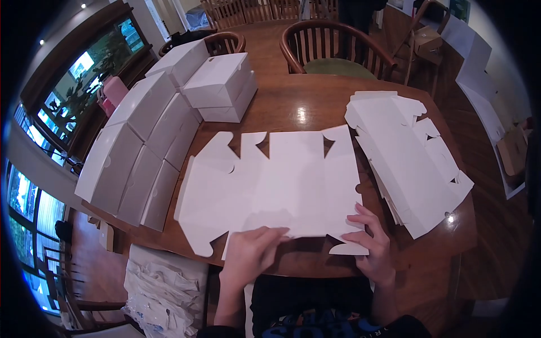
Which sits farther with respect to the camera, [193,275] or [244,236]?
[193,275]

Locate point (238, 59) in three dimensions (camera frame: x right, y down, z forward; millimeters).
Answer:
(-88, -299, 376)

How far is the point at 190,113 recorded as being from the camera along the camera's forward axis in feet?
1.387

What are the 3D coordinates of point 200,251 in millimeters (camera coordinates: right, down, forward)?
(-140, 149, 292)

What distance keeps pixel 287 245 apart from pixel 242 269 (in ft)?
0.397

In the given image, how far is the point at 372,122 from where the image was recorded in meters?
0.373

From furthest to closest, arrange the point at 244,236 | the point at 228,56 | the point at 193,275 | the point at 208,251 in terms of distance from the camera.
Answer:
the point at 193,275, the point at 228,56, the point at 208,251, the point at 244,236

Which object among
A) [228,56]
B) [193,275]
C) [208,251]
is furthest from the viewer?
[193,275]

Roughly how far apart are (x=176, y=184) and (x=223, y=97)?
248 mm

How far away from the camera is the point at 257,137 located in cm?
40.1

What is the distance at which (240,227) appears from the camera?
0.331 metres

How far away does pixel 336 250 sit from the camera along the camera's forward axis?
22.2cm

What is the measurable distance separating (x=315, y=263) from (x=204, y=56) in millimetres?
609

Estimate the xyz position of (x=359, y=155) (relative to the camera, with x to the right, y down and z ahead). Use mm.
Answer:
(192, -43, 353)

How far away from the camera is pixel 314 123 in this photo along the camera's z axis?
41.4 centimetres

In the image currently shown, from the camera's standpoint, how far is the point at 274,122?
0.440 metres

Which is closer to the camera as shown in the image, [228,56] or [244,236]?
[244,236]

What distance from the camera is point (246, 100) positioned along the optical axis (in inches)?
18.09

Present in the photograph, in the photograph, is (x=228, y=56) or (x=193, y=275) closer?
(x=228, y=56)

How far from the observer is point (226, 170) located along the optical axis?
0.390 meters

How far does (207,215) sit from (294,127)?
0.289 meters

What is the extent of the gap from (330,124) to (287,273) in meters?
0.348

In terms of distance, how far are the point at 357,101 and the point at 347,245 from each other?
1.208 ft
